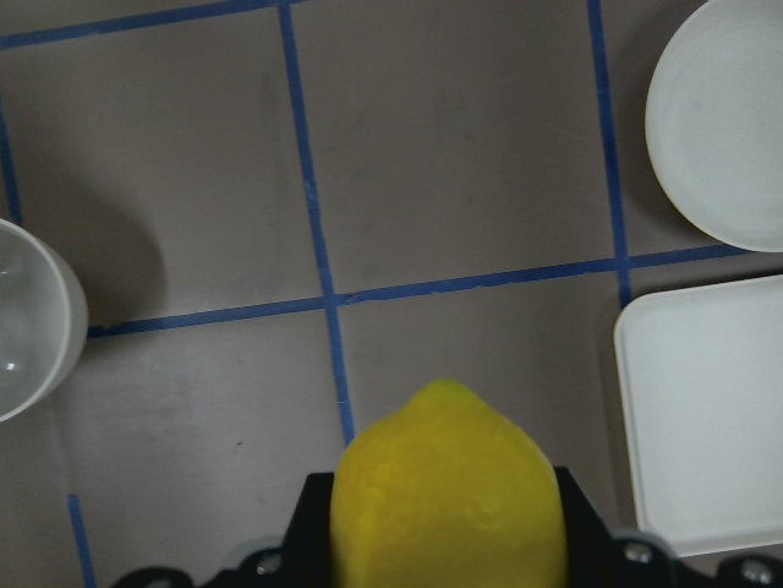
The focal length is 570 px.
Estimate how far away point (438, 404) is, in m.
0.140
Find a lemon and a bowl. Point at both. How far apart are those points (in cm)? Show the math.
Lemon: pixel (447, 496), depth ≈ 12.1 cm
Bowl: pixel (42, 294), depth ≈ 46.8 cm
Offset across the image ≈ 30.5 cm
Depth offset = 46.8 - 12.1 = 34.7 cm
Straight-line distance = √(offset across the image² + depth offset²) = √(30.5² + 34.7²) = 46.2 cm
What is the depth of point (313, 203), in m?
0.457
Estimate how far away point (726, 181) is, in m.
0.441
